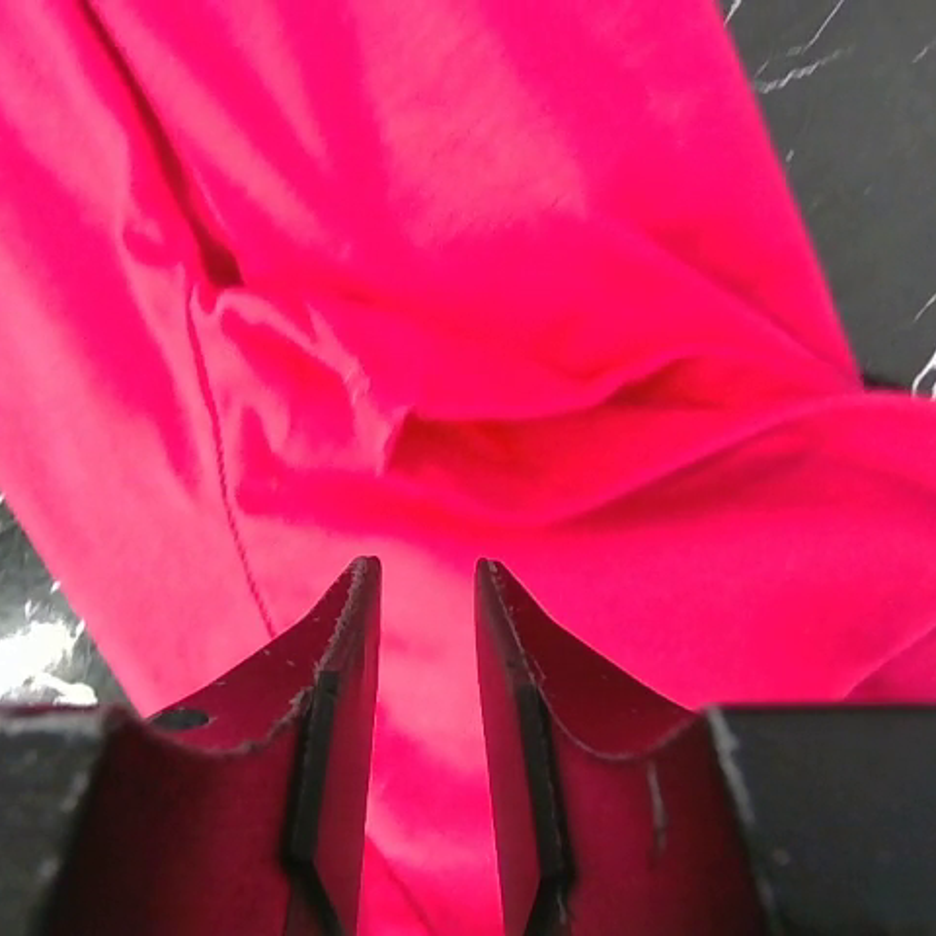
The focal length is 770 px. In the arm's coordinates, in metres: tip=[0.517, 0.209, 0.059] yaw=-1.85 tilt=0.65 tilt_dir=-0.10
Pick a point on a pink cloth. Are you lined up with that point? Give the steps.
Pink cloth: at (277, 291)
Going straight down, the gripper lands at: (444, 530)
Gap right in the picture ≈ -0.038 m
Gap up in the picture ≈ 0.055 m
Picture right, in the arm's axes = (cos(yaw), sin(yaw)) = (cos(-1.85), sin(-1.85)) = (-0.276, -0.961)
Picture up, in the arm's axes = (-sin(yaw), cos(yaw)) = (0.961, -0.276)
Move = gap right · picture right + gap up · picture up = -0.038 · (-0.276, -0.961) + 0.055 · (0.961, -0.276) = (0.063, 0.021) m
New position = tip + move = (0.517, 0.209) + (0.063, 0.021) = (0.580, 0.230) m
Distance to move = √(0.063² + 0.021²) = 0.066 m
Lined up (within 0.02 m)? 0.066 ≥ 0.02, so no
